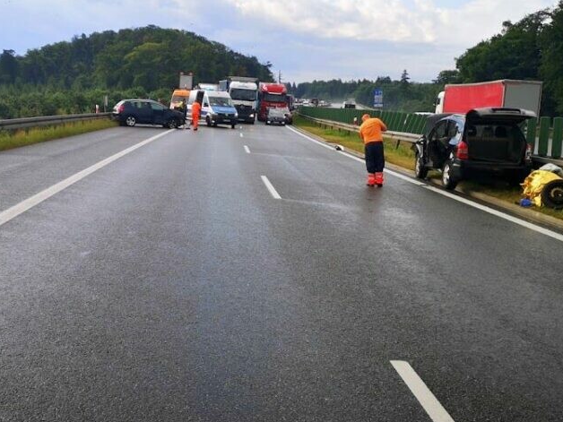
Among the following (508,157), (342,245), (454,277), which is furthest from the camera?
(508,157)

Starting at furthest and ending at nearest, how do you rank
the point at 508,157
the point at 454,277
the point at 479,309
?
the point at 508,157
the point at 454,277
the point at 479,309

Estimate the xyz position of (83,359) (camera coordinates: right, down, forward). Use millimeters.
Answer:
(-1223, 919, 4249)

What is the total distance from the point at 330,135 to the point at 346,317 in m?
33.1

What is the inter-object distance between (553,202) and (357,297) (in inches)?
293

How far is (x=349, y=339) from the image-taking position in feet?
16.2

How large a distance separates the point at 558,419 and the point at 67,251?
502 centimetres

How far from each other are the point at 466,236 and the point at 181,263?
435cm

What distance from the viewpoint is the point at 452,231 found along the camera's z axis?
9.79m

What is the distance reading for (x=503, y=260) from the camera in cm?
800

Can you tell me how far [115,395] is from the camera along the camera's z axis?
377 centimetres

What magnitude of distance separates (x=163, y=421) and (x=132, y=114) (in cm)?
3585

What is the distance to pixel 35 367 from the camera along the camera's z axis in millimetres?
4090

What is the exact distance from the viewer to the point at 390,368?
441cm

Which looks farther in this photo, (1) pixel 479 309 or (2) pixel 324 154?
(2) pixel 324 154

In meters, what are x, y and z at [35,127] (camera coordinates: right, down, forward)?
(-9.75, -3.30, 26.61)

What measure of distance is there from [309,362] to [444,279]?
9.38 ft

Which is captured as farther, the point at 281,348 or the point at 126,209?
the point at 126,209

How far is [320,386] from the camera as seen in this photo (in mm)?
4079

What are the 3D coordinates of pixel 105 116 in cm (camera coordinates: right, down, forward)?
(-988, -532, 3787)

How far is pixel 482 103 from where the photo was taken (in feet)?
103

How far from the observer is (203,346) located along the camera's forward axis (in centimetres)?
461

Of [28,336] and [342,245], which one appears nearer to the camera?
[28,336]
